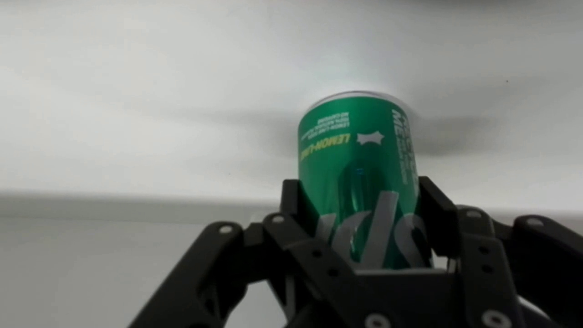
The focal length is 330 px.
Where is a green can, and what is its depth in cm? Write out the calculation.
Position in the image: (359, 180)
Edge pixels: (304, 193), (416, 174)
Apparent size = sqrt((416 - 304)^2 + (193 - 174)^2) = 114 px
Physical size ≈ 5.0 cm
Depth = focal length * physical size / apparent size = 330 * 5.0 / 114 = 14.5 cm
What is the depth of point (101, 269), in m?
0.337
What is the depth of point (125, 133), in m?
0.198
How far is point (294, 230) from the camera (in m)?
0.112
